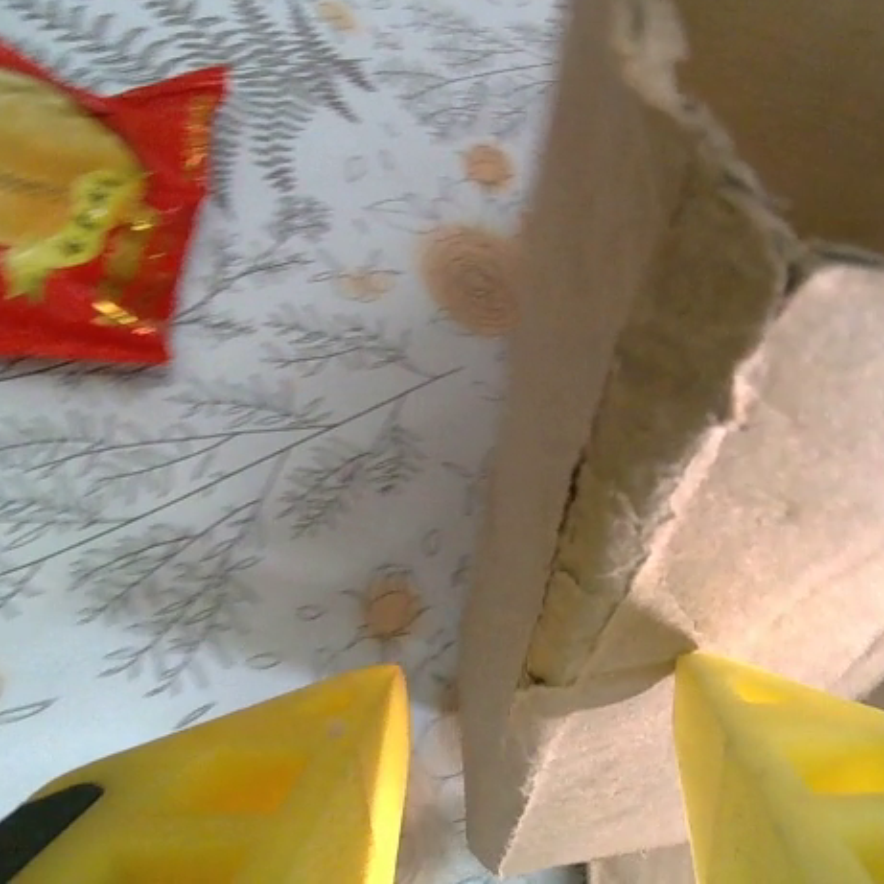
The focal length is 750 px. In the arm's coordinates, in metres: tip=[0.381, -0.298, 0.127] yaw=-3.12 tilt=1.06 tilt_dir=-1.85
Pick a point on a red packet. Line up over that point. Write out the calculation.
Red packet: pixel (41, 202)
Where the gripper would land: (332, 777)
Offset right in the image: about -0.091 m
Offset up in the image: about 0.117 m
Image right, in the arm's axes = (cos(yaw), sin(yaw)) = (cos(-3.12), sin(-3.12)) = (-1.000, -0.022)
Image up, in the arm's axes = (-sin(yaw), cos(yaw)) = (0.022, -1.000)
Move = offset right * image right + offset up * image up = -0.091 * (-1.000, -0.022) + 0.117 * (0.022, -1.000) = (0.094, -0.115) m
Goal = tip + move = (0.381, -0.298) + (0.094, -0.115) = (0.475, -0.413) m
Distance to move = sqrt(0.094^2 + (-0.115)^2) = 0.149 m
Lined up already (within 0.02 m)? 0.149 >= 0.02, so no
